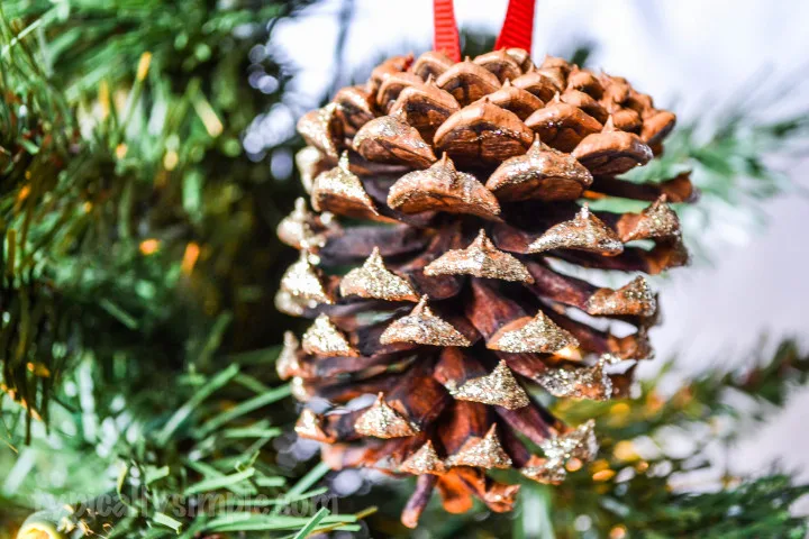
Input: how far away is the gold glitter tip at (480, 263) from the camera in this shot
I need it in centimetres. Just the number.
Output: 13.6
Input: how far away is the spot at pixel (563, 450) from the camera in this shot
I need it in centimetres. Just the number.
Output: 14.9
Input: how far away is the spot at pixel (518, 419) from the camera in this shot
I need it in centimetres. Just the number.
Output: 15.4
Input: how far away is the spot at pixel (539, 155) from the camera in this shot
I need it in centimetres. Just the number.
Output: 13.6
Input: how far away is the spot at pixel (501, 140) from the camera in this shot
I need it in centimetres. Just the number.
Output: 14.0
